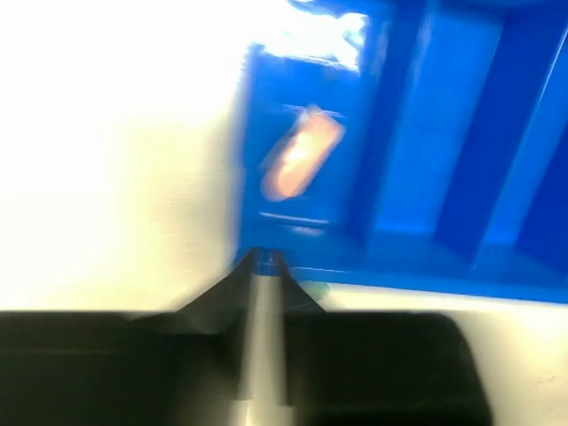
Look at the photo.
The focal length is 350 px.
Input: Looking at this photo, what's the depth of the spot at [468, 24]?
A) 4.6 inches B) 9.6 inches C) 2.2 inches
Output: B
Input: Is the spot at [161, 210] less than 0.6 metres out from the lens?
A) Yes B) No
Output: A
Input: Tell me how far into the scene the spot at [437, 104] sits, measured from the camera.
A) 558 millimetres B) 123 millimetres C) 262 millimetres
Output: C
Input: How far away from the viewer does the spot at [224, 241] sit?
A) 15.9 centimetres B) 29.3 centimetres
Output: B
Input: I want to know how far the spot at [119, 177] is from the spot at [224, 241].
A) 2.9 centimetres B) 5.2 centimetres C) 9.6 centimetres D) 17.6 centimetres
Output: C
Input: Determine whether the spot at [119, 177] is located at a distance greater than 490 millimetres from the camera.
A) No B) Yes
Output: A
